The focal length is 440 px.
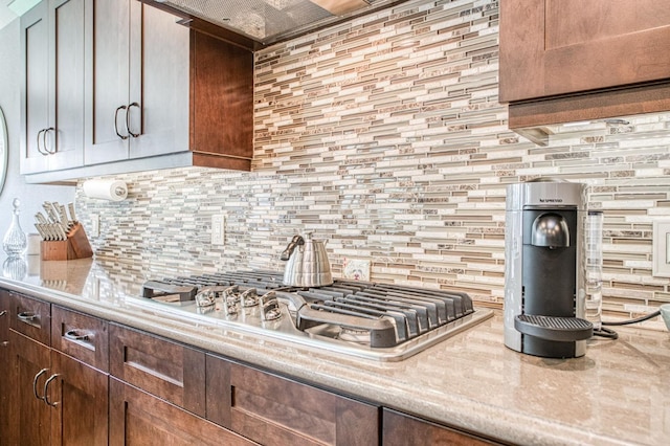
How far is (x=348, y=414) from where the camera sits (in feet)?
2.20

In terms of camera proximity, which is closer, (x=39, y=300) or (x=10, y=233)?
(x=39, y=300)

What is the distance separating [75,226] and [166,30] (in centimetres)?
145

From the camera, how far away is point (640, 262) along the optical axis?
926mm

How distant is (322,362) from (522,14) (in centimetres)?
69

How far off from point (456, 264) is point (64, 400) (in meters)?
1.23

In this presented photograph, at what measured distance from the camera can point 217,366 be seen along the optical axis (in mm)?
853

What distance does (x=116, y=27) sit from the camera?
1.74 m

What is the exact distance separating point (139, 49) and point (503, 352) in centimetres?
161

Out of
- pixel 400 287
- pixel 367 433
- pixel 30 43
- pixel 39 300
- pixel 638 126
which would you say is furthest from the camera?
pixel 30 43

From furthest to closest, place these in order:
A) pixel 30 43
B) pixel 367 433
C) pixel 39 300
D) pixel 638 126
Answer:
pixel 30 43, pixel 39 300, pixel 638 126, pixel 367 433

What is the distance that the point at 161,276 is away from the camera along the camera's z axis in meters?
1.63

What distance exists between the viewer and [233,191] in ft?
5.72

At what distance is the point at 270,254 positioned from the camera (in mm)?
1619

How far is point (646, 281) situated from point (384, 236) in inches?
25.5

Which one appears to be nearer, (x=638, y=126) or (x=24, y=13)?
(x=638, y=126)

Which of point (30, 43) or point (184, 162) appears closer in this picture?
point (184, 162)

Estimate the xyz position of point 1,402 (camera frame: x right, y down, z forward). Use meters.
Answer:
(-1.33, 0.72, 1.74)

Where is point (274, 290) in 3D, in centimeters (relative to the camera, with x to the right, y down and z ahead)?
(-15, 17, 110)

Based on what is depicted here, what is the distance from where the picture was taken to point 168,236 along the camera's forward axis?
6.74 ft

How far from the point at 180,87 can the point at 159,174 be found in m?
0.68

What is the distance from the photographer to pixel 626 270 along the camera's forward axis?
94 cm

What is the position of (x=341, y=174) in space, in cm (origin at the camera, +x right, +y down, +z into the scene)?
(2, -16, 141)
